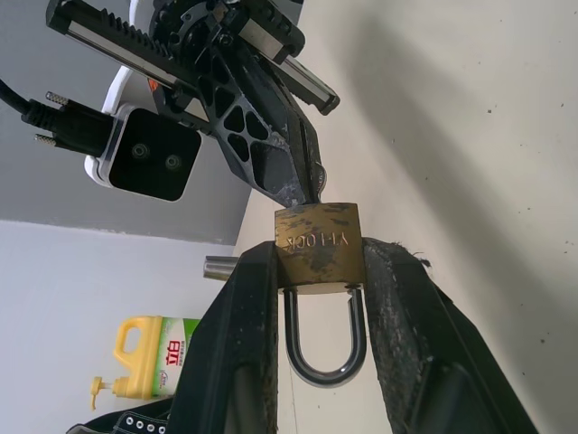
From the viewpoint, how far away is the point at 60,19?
107 millimetres

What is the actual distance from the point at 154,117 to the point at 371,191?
0.503 feet

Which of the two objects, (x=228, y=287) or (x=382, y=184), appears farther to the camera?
(x=382, y=184)

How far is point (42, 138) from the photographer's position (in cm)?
14.2

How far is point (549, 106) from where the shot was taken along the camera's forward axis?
0.128 meters

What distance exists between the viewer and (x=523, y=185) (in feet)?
0.444

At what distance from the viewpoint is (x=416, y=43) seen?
0.218 meters

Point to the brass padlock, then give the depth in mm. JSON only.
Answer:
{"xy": [319, 240], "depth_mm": 94}

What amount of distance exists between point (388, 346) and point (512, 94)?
0.414 ft

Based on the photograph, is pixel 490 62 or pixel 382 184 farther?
pixel 382 184

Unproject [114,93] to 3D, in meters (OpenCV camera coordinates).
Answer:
(-0.077, -0.055, 0.154)

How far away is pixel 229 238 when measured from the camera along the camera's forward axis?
2.683 feet

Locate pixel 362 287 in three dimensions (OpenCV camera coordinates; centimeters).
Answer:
(2.0, 1.9, 9.7)

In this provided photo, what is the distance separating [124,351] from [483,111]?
1.885 feet

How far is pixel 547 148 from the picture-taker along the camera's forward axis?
0.127 metres

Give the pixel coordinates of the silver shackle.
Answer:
(324,348)

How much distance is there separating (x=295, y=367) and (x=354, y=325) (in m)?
0.020

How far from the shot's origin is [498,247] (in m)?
0.145

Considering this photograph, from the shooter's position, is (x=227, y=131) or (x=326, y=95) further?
(x=326, y=95)
